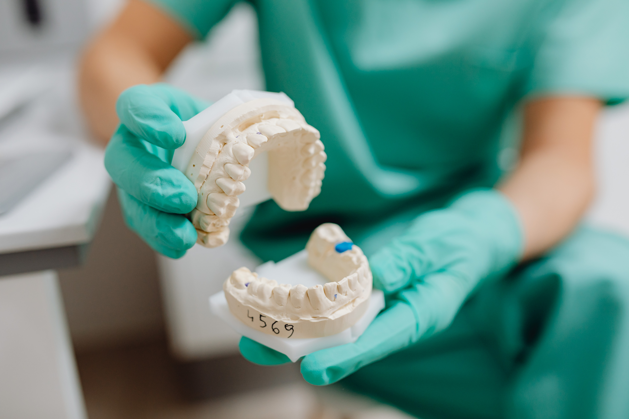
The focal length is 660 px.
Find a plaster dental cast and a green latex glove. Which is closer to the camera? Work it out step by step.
Plaster dental cast: at (304, 299), depth ≈ 29.3 cm
Green latex glove: at (421, 282), depth ≈ 34.2 cm
Comparison: 29.3 < 34.2
Closer: plaster dental cast
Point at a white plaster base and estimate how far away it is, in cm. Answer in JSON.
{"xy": [294, 343], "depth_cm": 29.6}
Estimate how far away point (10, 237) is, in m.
0.318
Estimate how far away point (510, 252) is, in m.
0.379
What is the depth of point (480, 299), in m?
0.417
